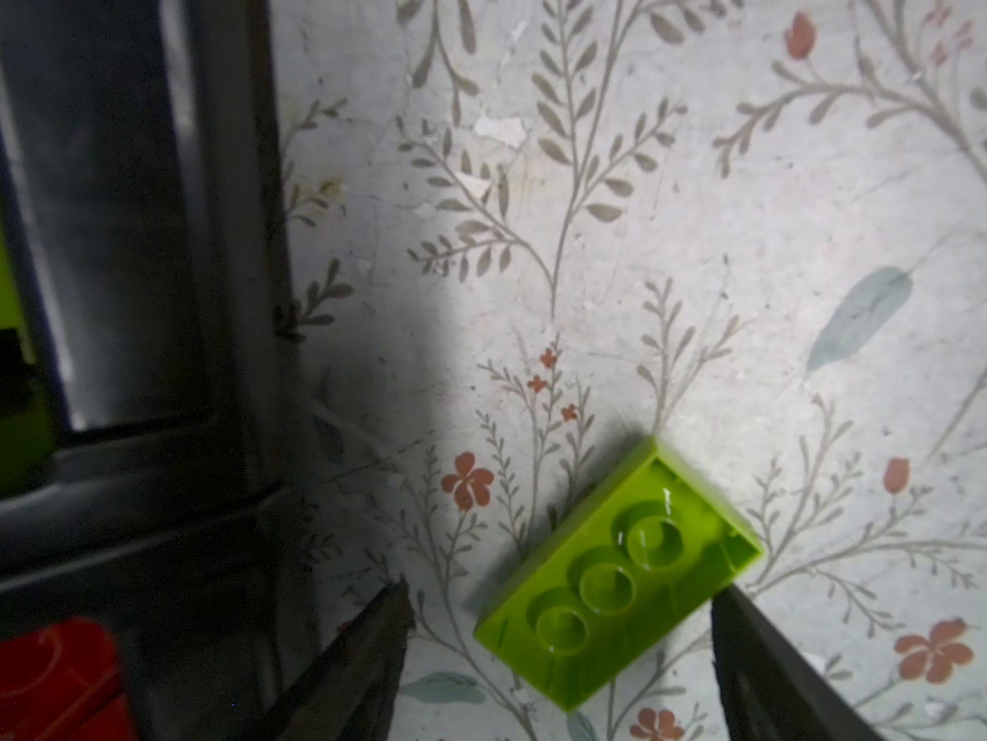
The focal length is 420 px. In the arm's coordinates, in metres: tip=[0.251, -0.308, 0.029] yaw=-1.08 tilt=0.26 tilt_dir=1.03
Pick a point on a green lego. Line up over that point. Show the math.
Green lego: at (652, 544)
Spot straight below the gripper: (557, 594)
Error right in the image: about 0.022 m
Error up in the image: about 0.013 m
Image right, in the arm's axes = (cos(yaw), sin(yaw)) = (cos(-1.08), sin(-1.08)) = (0.471, -0.882)
Image up, in the arm's axes = (-sin(yaw), cos(yaw)) = (0.882, 0.471)
Move = error right * image right + error up * image up = 0.022 * (0.471, -0.882) + 0.013 * (0.882, 0.471) = (0.022, -0.013) m
Goal = tip + move = (0.251, -0.308) + (0.022, -0.013) = (0.273, -0.321) m
Distance to move = sqrt(0.022^2 + (-0.013)^2) = 0.026 m
Lined up to begin with (within 0.02 m)? 0.026 >= 0.02, so no
